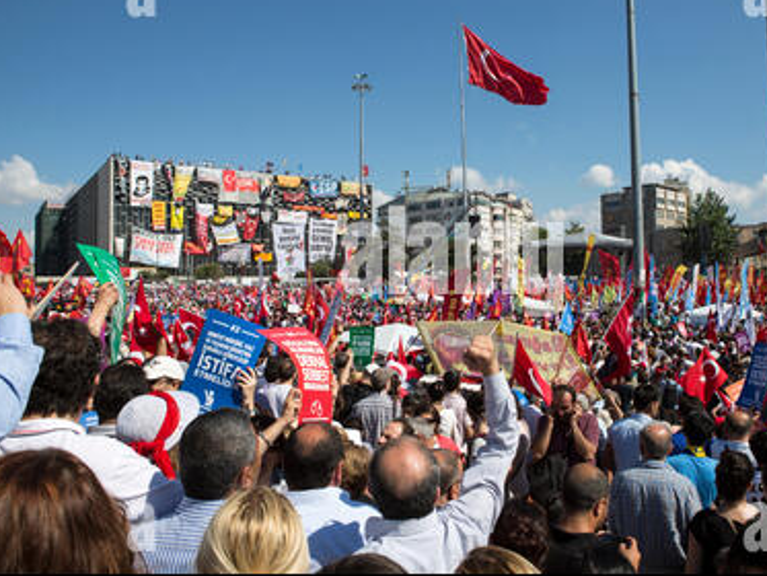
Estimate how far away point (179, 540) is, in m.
2.39
